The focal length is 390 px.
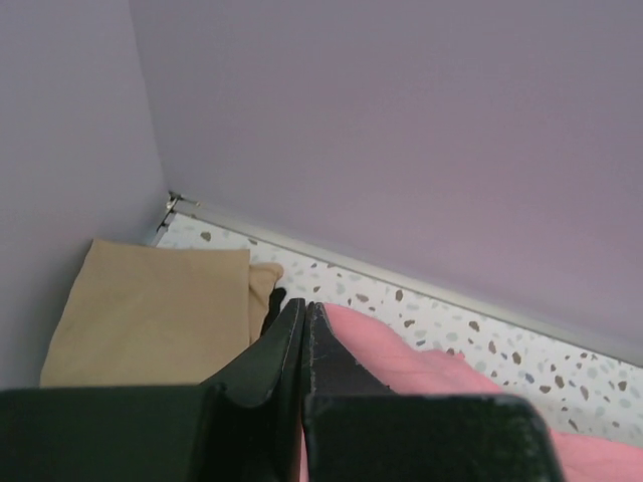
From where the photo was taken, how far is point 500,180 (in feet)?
1.527

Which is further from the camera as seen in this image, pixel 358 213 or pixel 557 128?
pixel 358 213

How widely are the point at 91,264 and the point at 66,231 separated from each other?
5.3 centimetres

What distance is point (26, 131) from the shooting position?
1.130 ft

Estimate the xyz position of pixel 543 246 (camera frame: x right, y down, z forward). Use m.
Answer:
(0.293, 0.003, 0.530)

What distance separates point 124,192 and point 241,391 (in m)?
0.543

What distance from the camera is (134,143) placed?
52.1 cm

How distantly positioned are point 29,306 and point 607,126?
2.066ft

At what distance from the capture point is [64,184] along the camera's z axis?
414 millimetres

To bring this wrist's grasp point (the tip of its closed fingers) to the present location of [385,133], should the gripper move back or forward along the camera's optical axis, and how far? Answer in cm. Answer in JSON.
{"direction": "forward", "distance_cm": 30.9}

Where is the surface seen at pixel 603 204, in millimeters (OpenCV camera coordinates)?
(322, -47, 453)

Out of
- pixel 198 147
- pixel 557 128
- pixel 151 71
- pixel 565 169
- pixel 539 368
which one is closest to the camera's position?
pixel 557 128

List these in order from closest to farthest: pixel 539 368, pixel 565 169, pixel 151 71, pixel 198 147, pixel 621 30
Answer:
1. pixel 621 30
2. pixel 565 169
3. pixel 151 71
4. pixel 198 147
5. pixel 539 368

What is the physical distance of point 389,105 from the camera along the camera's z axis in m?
0.429

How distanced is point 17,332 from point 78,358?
0.222 ft

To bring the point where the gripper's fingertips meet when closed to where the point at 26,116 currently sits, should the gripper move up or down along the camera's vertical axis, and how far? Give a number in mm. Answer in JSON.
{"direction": "up", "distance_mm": 136}

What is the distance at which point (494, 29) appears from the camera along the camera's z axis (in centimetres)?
34.3

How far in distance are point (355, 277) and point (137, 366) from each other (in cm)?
33.1

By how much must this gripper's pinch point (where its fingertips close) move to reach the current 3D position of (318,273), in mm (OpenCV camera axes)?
(-6, 22, 471)

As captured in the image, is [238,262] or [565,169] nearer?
[565,169]

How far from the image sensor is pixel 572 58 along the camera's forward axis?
34.5 cm

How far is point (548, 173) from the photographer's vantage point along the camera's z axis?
44.1 centimetres

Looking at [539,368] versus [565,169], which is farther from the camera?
[539,368]

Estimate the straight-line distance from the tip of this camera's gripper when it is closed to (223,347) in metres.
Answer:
0.358

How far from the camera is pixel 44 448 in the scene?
0.098ft

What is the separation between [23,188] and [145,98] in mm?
209

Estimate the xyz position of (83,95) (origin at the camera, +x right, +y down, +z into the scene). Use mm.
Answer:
(-251, -153, 398)
